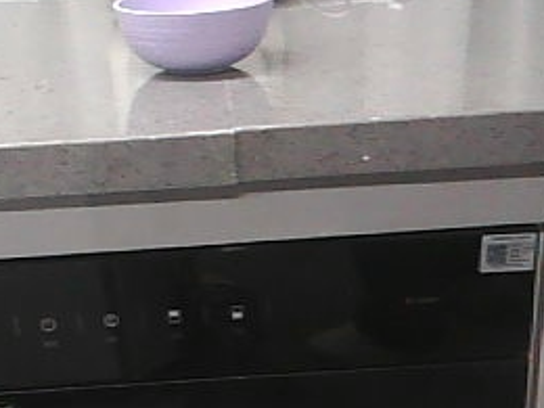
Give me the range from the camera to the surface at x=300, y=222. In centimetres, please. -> 76.1 centimetres.
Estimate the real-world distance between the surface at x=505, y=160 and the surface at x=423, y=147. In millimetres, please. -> 59 millimetres.
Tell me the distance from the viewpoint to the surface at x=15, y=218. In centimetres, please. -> 73.6 centimetres.
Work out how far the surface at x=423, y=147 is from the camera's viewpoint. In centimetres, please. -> 74.0 centimetres.
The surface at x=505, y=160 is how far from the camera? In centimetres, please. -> 75.1 centimetres.
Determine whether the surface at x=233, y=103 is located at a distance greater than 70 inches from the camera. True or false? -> False.
